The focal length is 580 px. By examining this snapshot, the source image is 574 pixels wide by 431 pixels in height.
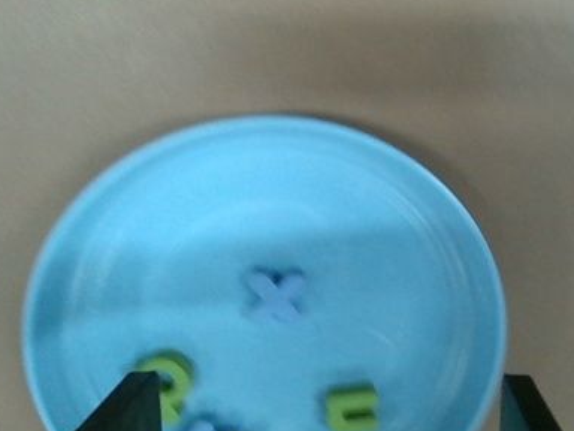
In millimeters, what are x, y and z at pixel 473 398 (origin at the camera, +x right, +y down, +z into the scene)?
(85, 84, 260)

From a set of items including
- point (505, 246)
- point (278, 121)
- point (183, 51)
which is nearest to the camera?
point (278, 121)

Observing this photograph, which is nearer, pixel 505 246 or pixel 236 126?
pixel 236 126

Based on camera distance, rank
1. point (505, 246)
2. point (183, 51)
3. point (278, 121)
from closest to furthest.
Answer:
point (278, 121), point (183, 51), point (505, 246)

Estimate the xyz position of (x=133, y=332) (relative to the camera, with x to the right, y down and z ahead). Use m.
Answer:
(-0.067, 0.052, 0.270)

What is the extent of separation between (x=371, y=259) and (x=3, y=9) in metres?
0.179

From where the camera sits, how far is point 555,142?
0.814ft

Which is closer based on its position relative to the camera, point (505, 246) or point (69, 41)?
point (69, 41)

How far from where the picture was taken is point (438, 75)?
0.787ft

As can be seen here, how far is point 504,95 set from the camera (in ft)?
0.794

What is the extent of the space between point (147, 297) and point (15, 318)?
58mm

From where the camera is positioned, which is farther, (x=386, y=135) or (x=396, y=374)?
(x=396, y=374)

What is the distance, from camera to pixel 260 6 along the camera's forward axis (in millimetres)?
232

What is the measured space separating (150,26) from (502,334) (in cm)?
19.5

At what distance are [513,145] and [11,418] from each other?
0.855ft

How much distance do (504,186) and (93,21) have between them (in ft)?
0.612

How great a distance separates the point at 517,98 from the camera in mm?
242

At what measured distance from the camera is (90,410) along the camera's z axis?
10.73 inches

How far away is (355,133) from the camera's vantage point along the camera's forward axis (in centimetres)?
21.8

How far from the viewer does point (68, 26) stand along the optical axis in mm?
236

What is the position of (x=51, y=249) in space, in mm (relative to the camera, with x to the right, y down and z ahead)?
(-88, 12, 234)

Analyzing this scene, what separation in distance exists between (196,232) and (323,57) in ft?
0.302

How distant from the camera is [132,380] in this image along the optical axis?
15.0 cm
